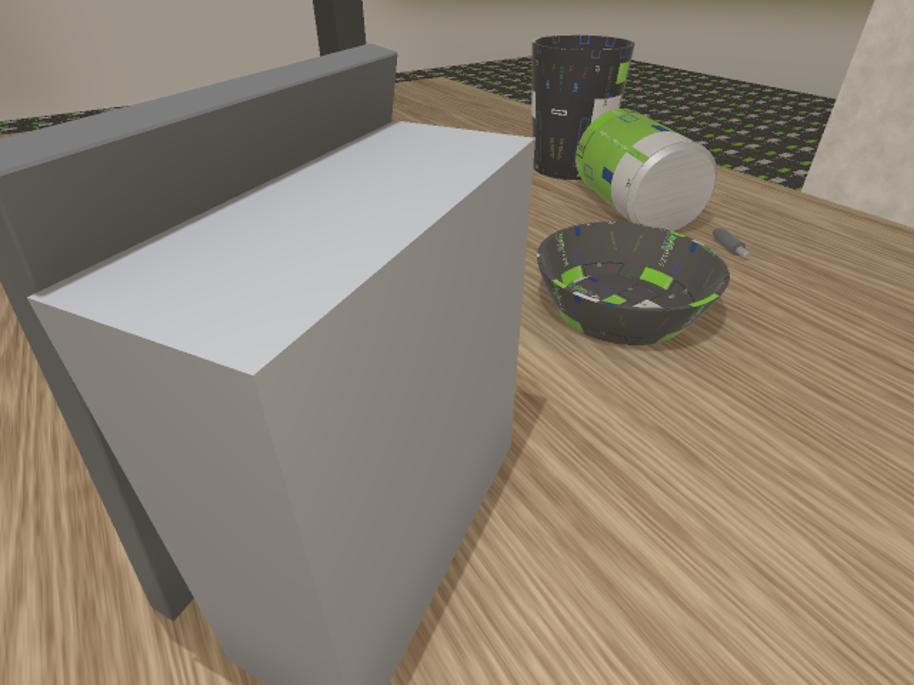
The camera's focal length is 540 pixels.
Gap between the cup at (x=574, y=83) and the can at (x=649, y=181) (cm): 2
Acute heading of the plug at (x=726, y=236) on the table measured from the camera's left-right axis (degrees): 81
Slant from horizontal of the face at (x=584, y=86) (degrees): 85
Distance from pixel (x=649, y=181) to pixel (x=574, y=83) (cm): 14
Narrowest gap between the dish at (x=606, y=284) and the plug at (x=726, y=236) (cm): 7
